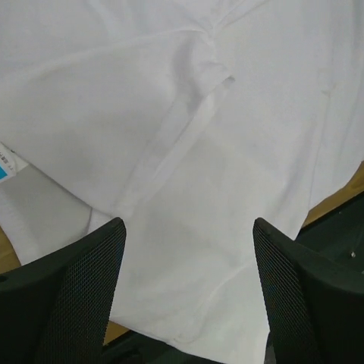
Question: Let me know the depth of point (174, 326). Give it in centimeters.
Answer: ~29.0 cm

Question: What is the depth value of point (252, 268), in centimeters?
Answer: ~33.4 cm

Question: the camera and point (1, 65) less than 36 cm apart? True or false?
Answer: true

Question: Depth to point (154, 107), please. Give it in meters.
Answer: ~0.253 m

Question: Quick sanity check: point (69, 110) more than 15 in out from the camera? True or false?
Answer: false

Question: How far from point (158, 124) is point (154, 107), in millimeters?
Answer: ~15 mm

